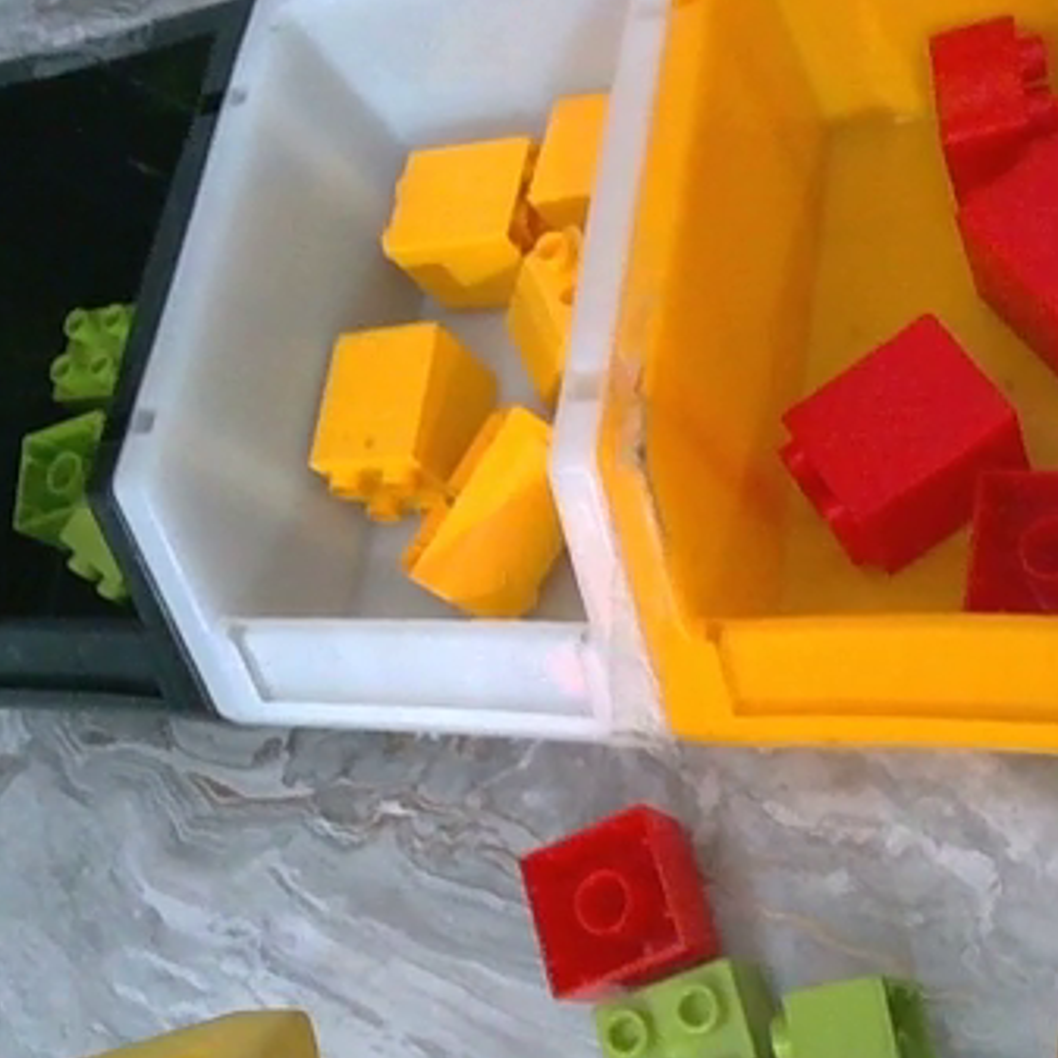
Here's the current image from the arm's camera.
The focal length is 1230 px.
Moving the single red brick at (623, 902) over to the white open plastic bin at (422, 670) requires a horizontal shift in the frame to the left.
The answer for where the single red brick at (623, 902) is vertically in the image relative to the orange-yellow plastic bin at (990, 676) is down.
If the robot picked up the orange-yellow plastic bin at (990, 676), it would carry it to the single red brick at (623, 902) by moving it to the left in the frame.
